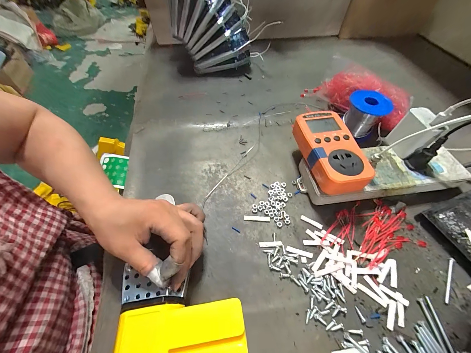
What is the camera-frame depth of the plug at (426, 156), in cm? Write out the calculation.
Edge pixels: (405, 165), (448, 138)
Actual span across the line of sight ≈ 6.8 cm
Span in pixels = sqrt((448 - 405)^2 + (165 - 138)^2) = 51 px
Focal length ≈ 200 px
Depth = focal length * actual span / span in pixels = 200 * 6.8 / 51 = 26.7 cm
